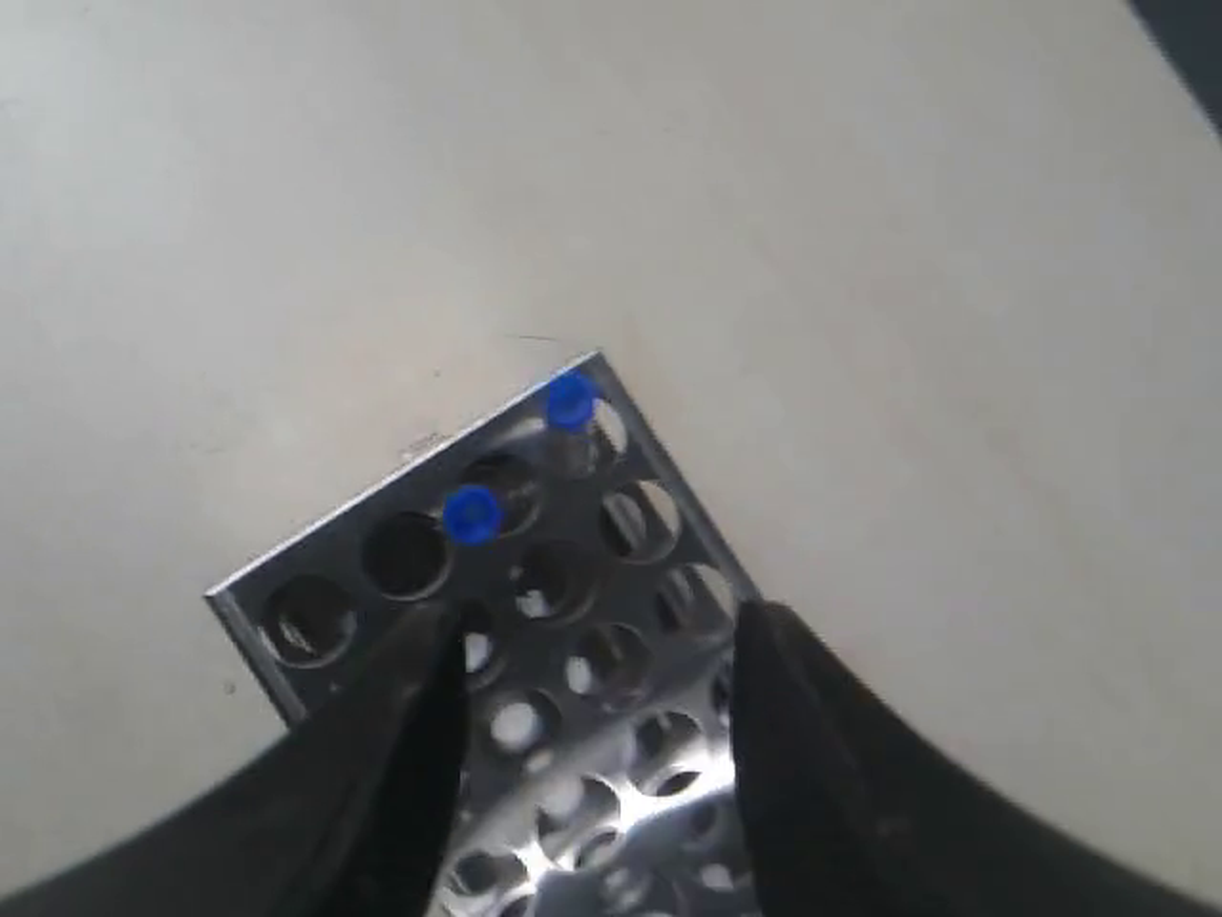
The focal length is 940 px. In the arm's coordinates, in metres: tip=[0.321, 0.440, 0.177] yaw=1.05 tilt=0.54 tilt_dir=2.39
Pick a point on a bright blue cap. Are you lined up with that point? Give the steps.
Bright blue cap: at (472, 514)
Going straight down, the gripper lands at: (534, 624)
Gap right in the image ≈ -0.016 m
Gap up in the image ≈ 0.024 m
Image right, in the arm's axes = (cos(yaw), sin(yaw)) = (cos(1.05), sin(1.05)) = (0.498, 0.867)
Image up, in the arm's axes = (-sin(yaw), cos(yaw)) = (-0.867, 0.498)
Move = gap right · image right + gap up · image up = -0.016 · (0.498, 0.867) + 0.024 · (-0.867, 0.498) = (-0.029, -0.002) m
Goal = tip + move = (0.321, 0.440) + (-0.029, -0.002) = (0.292, 0.438) m
Length of the move = √((-0.029)² + (-0.002)²) = 0.029 m
Lined up (within 0.02 m)? 0.029 ≥ 0.02, so no
